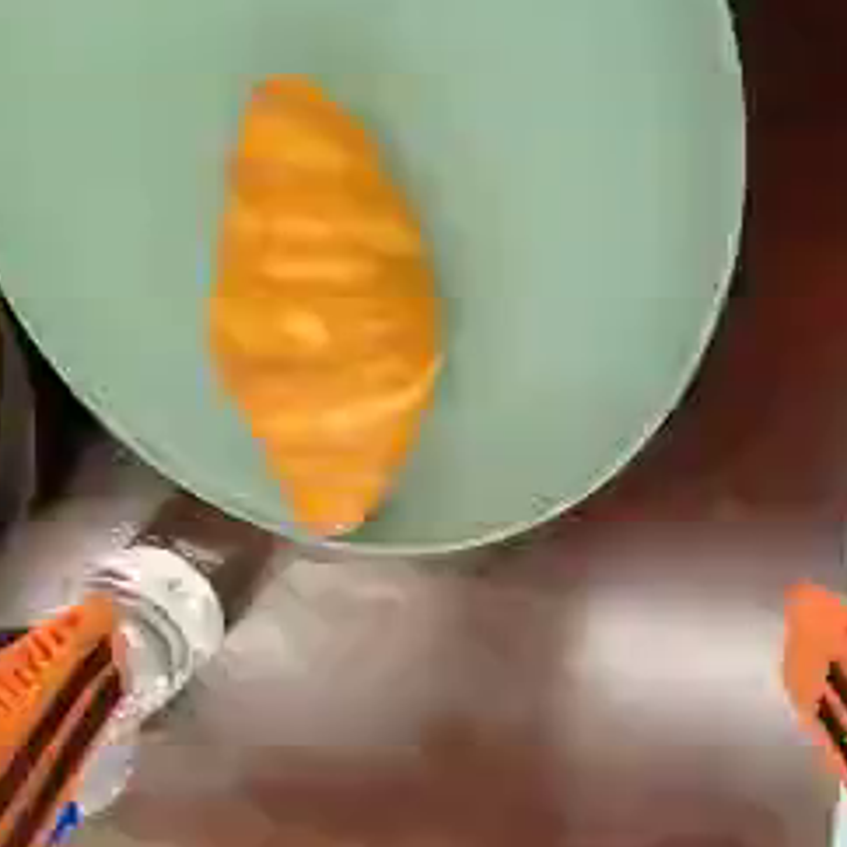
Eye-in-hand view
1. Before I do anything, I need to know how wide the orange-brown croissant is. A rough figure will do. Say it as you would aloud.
sixty-six millimetres
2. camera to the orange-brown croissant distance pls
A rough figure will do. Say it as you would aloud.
two hundred twenty-seven millimetres
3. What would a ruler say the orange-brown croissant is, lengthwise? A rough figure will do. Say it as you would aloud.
one hundred thirty-eight millimetres
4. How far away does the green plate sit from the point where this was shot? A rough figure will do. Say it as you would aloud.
two hundred forty-five millimetres
